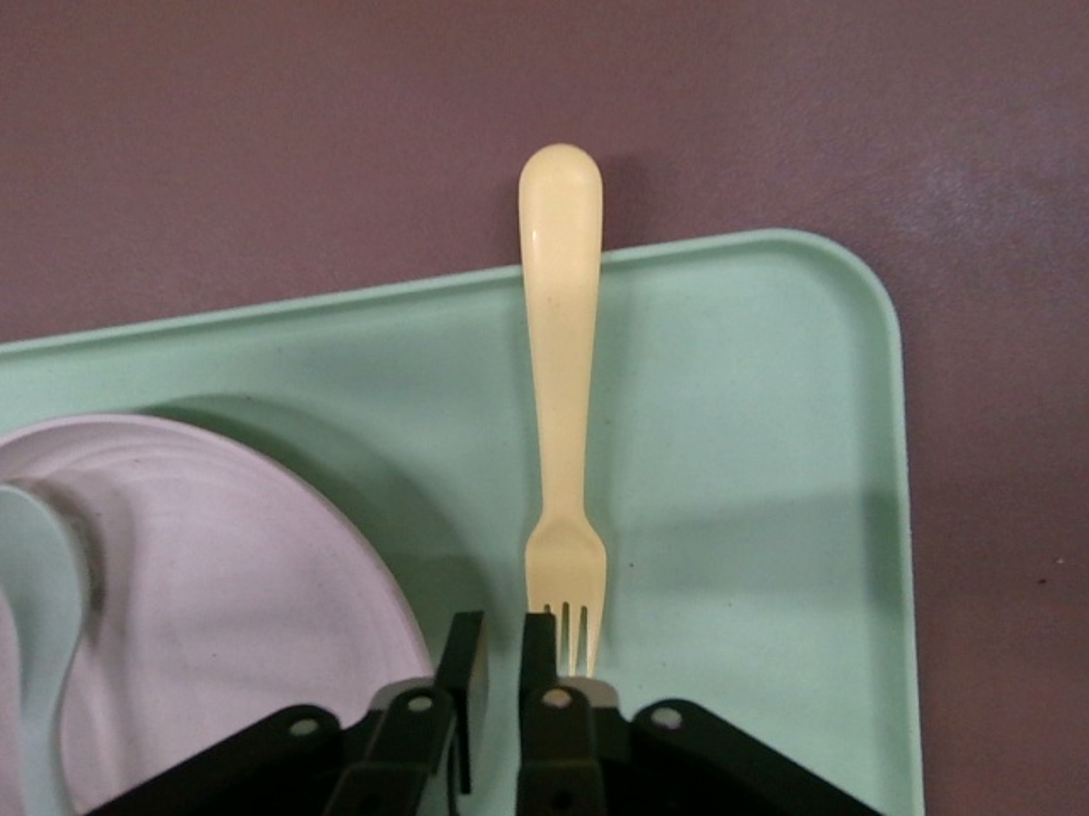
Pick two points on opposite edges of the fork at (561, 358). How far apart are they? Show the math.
Actual size ≈ 14.6 cm
Endpoints: (560, 145), (564, 641)
Size in pixels = √((564 − 560)² + (641 − 145)²) = 496 px
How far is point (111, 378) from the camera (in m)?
0.220
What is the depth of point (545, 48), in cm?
18.5
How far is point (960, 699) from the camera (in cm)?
19.9
